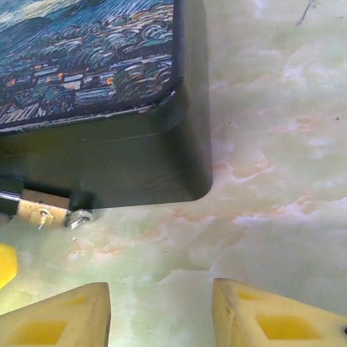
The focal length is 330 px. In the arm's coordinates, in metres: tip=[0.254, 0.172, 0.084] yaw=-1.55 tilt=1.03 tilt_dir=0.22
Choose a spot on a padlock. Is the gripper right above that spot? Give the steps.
Padlock: pixel (43, 206)
Spot straight below the gripper: (210, 326)
Error right in the picture ≈ -0.078 m
Error up in the picture ≈ 0.059 m
Picture right, in the arm's axes = (cos(yaw), sin(yaw)) = (cos(-1.55), sin(-1.55)) = (0.021, -1.000)
Picture up, in the arm's axes = (-sin(yaw), cos(yaw)) = (1.000, 0.021)
Move = error right × picture right + error up × picture up = -0.078 × (0.021, -1.000) + 0.059 × (1.000, 0.021) = (0.057, 0.079) m
Goal = tip + move = (0.254, 0.172) + (0.057, 0.079) = (0.311, 0.251) m
Distance to move = √(0.057² + 0.079²) = 0.097 m
Lined up (within 0.02 m)? 0.097 ≥ 0.02, so no
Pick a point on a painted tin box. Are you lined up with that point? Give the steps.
Painted tin box: pixel (43, 45)
Spot straight below the gripper: (210, 326)
Error right in the picture ≈ -0.050 m
Error up in the picture ≈ 0.111 m
Picture right, in the arm's axes = (cos(yaw), sin(yaw)) = (cos(-1.55), sin(-1.55)) = (0.021, -1.000)
Picture up, in the arm's axes = (-sin(yaw), cos(yaw)) = (1.000, 0.021)
Move = error right × picture right + error up × picture up = -0.050 × (0.021, -1.000) + 0.111 × (1.000, 0.021) = (0.110, 0.052) m
Goal = tip + move = (0.254, 0.172) + (0.110, 0.052) = (0.364, 0.224) m
Distance to move = √(0.110² + 0.052²) = 0.122 m
Lined up (within 0.02 m)? 0.122 ≥ 0.02, so no
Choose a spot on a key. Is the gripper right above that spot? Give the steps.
Key: pixel (82, 216)
Spot straight below the gripper: (210, 326)
Error right in the picture ≈ -0.069 m
Error up in the picture ≈ 0.061 m
Picture right, in the arm's axes = (cos(yaw), sin(yaw)) = (cos(-1.55), sin(-1.55)) = (0.021, -1.000)
Picture up, in the arm's axes = (-sin(yaw), cos(yaw)) = (1.000, 0.021)
Move = error right × picture right + error up × picture up = -0.069 × (0.021, -1.000) + 0.061 × (1.000, 0.021) = (0.060, 0.070) m
Goal = tip + move = (0.254, 0.172) + (0.060, 0.070) = (0.314, 0.242) m
Distance to move = √(0.060² + 0.070²) = 0.092 m
Lined up (within 0.02 m)? 0.092 ≥ 0.02, so no
